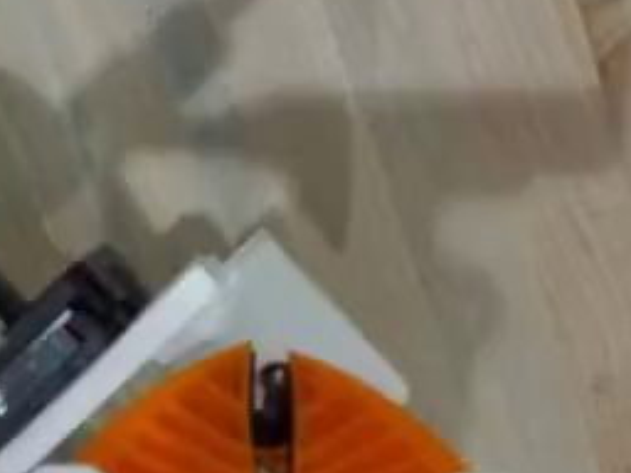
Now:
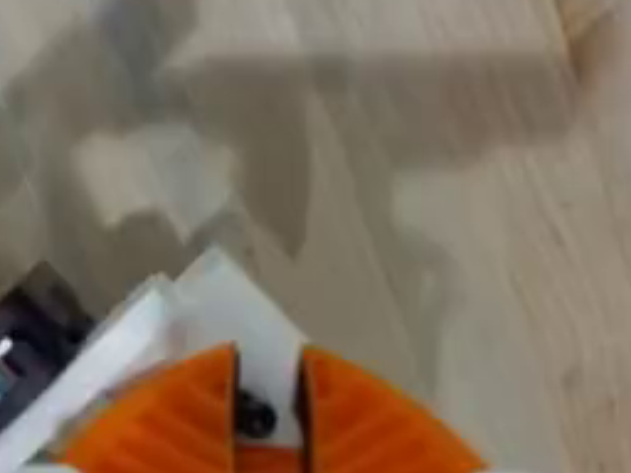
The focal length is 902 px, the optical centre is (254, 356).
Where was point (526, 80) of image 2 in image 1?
[556, 95]
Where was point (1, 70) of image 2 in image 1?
[65, 86]
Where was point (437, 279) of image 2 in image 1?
[469, 284]
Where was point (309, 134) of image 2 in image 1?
[349, 145]
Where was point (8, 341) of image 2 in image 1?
[69, 311]
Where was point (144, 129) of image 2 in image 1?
[195, 139]
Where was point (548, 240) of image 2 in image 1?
[576, 248]
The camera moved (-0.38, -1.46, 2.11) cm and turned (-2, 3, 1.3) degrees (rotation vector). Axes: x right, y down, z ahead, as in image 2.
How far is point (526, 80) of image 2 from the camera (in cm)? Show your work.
In image 1: (556, 95)
Lens distortion: small
Corrected for the turn = (556, 95) rotated by (2, -3, -1.3) degrees = (501, 59)
Parallax in x = 501 - 526 = -25 px
Pixels from centre = 501 - 254 = 247 px
Depth = (focal length · move right - pixels from centre · move ahead) / parallax = (902 · (-0.38) - 247 · 2.11) / (-25) = (-342.76 - 521.17) / (-25) = -863.93 / (-25) = 34.6 cm
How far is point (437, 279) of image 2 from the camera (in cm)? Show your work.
In image 1: (469, 284)
Lens distortion: small
Corrected for the turn = (469, 284) rotated by (2, -3, -1.3) degrees = (418, 249)
Parallax in y = 249 - 279 = -30 px
Pixels from centre = 249 - 356 = -107 px
Depth = (focal length · move down - pixels from centre · move ahead) / parallax = (902 · (-1.46) - (-107) · 2.11) / (-30) = (-1316.92 - (-225.77)) / (-30) = -1091.15 / (-30) = 36.4 cm
